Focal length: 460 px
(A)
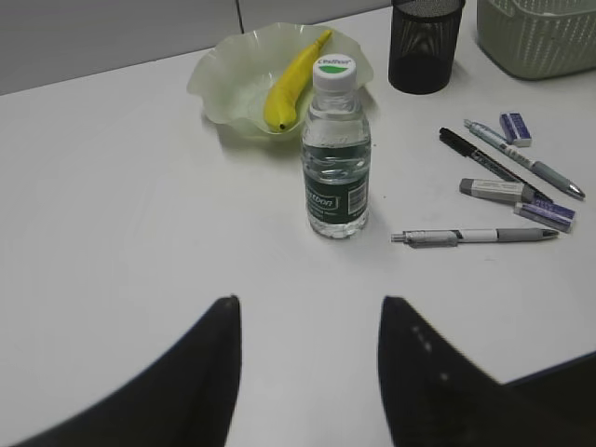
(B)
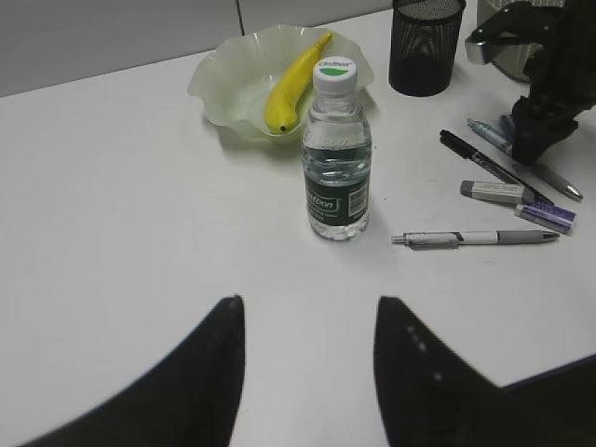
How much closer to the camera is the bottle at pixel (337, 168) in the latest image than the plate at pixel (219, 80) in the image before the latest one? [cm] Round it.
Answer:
21
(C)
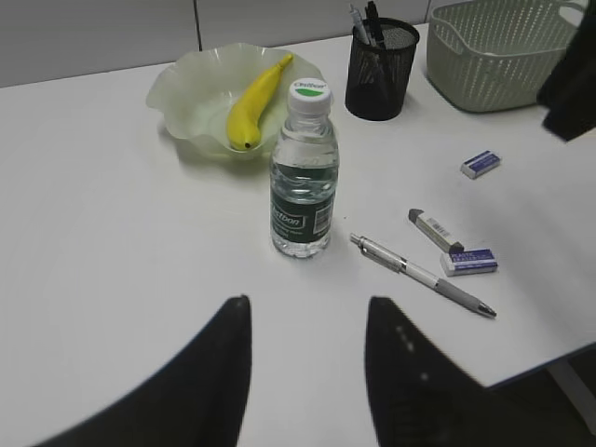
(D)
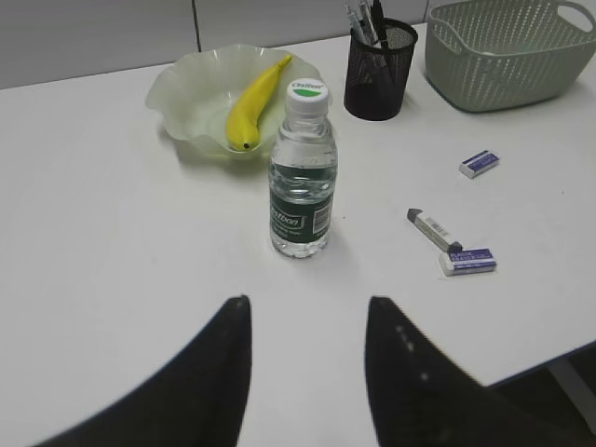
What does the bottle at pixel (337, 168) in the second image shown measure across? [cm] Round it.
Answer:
5
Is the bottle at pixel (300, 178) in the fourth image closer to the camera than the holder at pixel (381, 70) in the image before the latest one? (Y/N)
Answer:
Y
